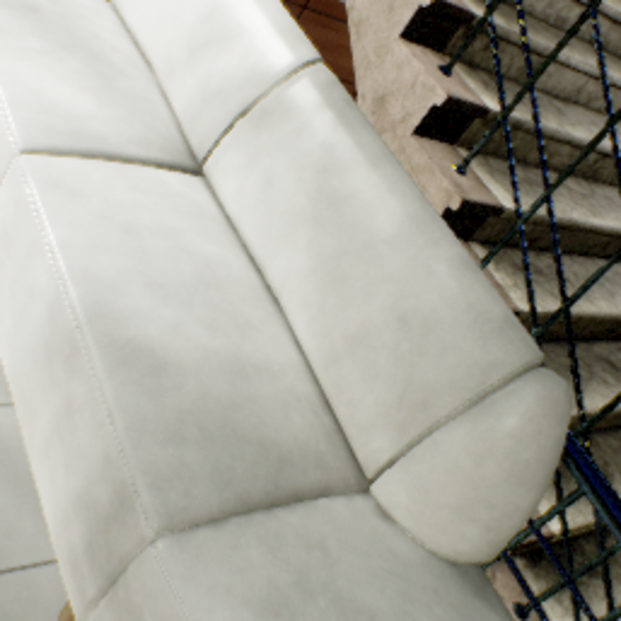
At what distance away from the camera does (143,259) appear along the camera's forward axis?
203 cm

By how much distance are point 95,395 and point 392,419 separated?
704 mm

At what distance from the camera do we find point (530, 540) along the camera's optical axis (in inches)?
89.6

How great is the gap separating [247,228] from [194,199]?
21 centimetres

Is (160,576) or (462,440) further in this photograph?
(462,440)

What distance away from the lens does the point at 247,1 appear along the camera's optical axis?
2565mm

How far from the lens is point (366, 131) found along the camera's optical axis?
220cm

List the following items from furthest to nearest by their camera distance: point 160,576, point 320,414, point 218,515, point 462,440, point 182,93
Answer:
point 182,93, point 320,414, point 462,440, point 218,515, point 160,576

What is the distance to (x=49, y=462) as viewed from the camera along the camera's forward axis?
73.8 inches

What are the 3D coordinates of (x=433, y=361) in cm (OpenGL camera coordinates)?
(29, -12, -187)

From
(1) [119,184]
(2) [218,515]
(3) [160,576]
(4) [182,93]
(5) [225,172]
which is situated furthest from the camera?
(4) [182,93]

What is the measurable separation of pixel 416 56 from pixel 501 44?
47 cm

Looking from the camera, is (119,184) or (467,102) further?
(467,102)

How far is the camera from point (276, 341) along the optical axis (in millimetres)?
2092

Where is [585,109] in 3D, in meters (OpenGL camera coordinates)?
(1.18, 0.87, -3.32)

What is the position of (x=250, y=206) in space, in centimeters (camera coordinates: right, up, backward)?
(-18, 32, -232)

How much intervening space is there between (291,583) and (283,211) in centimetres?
105

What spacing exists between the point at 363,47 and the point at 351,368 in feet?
4.15

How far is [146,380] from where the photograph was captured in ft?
5.85

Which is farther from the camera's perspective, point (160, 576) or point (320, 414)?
point (320, 414)

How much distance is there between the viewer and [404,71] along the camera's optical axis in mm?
2524

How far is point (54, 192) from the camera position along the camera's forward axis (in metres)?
2.08

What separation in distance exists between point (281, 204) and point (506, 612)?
48.0 inches
